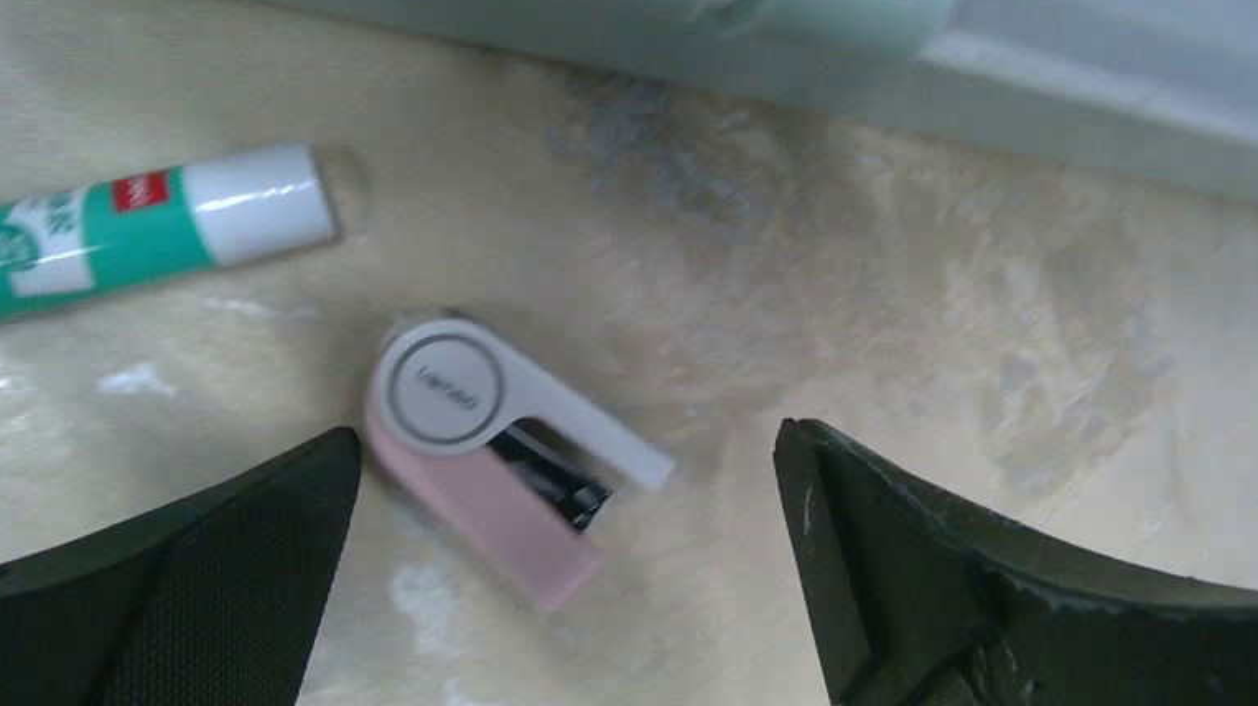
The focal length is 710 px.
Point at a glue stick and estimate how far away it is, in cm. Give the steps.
Location: (10, 260)
Edge pixels: (96, 184), (121, 286)
Size in pixels = sqrt((121 - 96)^2 + (286 - 184)^2) = 105 px
Real size ≈ 1.8 cm
Depth = focal length * real size / size in pixels = 710 * 1.8 / 105 = 12.2 cm
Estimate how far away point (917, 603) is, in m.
0.09
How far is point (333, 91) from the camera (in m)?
0.14
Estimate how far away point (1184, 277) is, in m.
0.23
